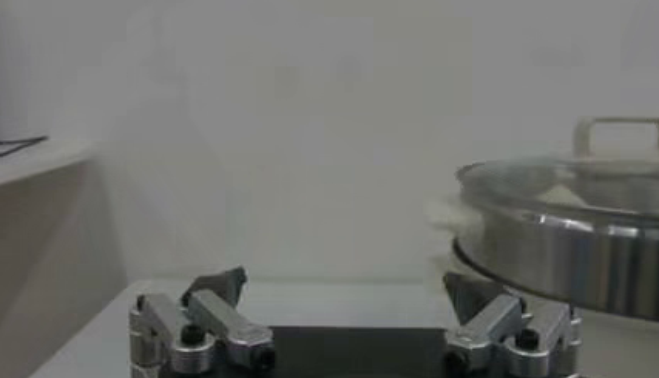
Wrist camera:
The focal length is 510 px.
Question: Is the camera closer to the surface at (605, 236) than to the surface at (391, 20)?
(A) No (B) Yes
Answer: (B) Yes

Question: Depth of the surface at (445, 320) from the viewer?
(A) 69.1 cm (B) 33.3 cm
Answer: (A) 69.1 cm

Question: Range to the surface at (303, 227)?
(A) 351.7 cm (B) 80.2 cm (C) 167.9 cm
Answer: (B) 80.2 cm

Question: Check whether the distance from the camera to the surface at (371, 2) exceeds 200 cm.
(A) Yes (B) No
Answer: (B) No

Question: Is it the surface at (223, 187) or the surface at (462, 247) that's farther from the camera?
(A) the surface at (223, 187) (B) the surface at (462, 247)
Answer: (A) the surface at (223, 187)

Question: Please determine how far apart the surface at (462, 247) and the surface at (303, 227) are.
(A) 37.8 cm (B) 17.9 cm (C) 79.8 cm
Answer: (A) 37.8 cm

